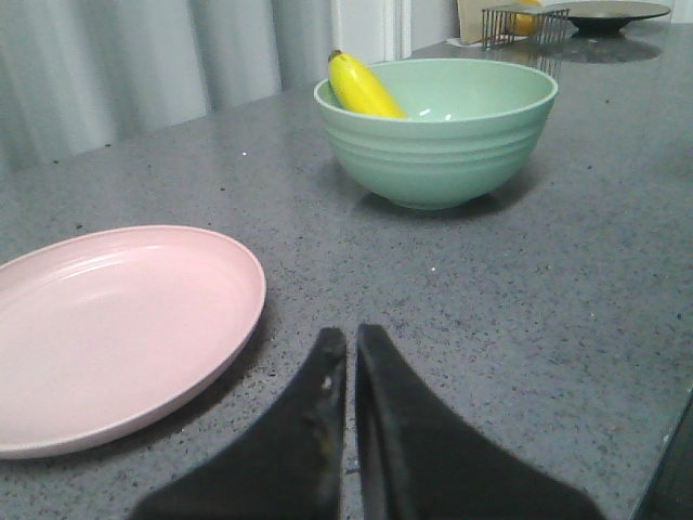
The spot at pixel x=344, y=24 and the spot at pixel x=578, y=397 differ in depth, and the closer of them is the spot at pixel x=578, y=397.
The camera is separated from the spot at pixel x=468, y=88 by 21 inches.
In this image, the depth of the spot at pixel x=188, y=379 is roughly 11 inches.
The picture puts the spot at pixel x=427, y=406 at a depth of 3 inches.
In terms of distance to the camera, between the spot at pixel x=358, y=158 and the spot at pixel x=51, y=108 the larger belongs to the spot at pixel x=51, y=108.
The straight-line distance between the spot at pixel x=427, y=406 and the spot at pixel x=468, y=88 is 19 inches.
